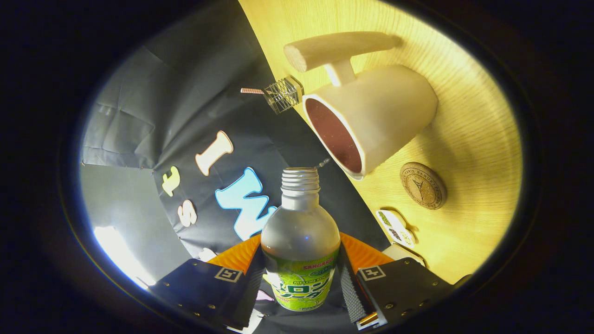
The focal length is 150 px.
Okay, the bottle located at column 301, row 241 versus the spot at column 204, row 136: which one's closer to the camera?
=> The bottle located at column 301, row 241.
Which of the two, the small white packet located at column 397, row 228 or the round cork coaster located at column 422, row 185, is further from the camera?
=> The small white packet.
Please give distance of the small white packet located at column 397, row 228 from the cup located at column 371, row 120.
=> 38.0 centimeters.
